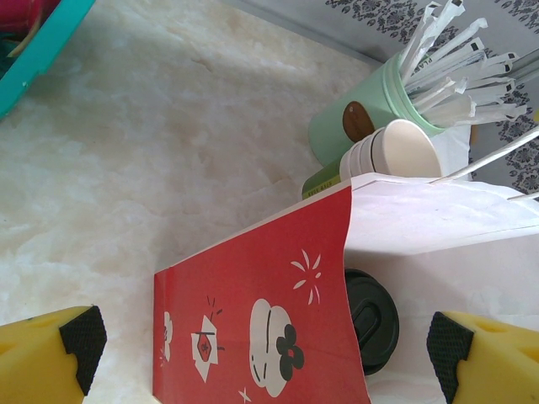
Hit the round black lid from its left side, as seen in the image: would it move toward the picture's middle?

no

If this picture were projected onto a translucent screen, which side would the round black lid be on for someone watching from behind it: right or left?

left

